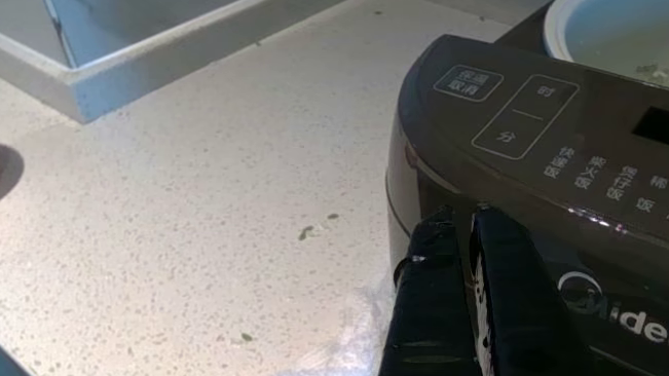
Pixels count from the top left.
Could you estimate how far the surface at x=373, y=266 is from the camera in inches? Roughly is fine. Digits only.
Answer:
18
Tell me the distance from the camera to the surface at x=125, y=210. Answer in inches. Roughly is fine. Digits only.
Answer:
21
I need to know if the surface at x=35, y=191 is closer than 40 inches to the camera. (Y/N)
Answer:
Y.
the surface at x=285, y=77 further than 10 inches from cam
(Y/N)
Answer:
Y.
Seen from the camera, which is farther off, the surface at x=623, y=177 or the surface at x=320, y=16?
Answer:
surface at x=320, y=16
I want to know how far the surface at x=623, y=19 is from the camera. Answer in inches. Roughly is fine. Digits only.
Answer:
16
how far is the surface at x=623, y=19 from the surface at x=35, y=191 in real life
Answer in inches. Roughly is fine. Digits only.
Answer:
18
